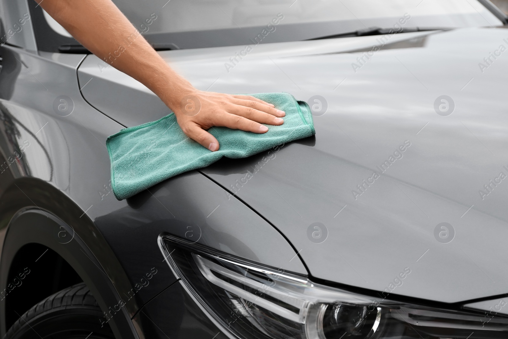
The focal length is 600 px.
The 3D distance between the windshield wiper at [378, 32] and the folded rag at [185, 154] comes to 67.5 centimeters.
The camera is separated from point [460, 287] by 79.0 centimeters.
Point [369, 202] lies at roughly 87.8 centimeters from the camera.
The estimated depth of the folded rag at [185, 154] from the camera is 102.0 centimeters.
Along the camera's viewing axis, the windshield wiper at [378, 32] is 145.2 centimeters out.
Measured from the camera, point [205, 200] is 92.5 centimeters away.
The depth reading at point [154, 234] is 94.0 centimeters.
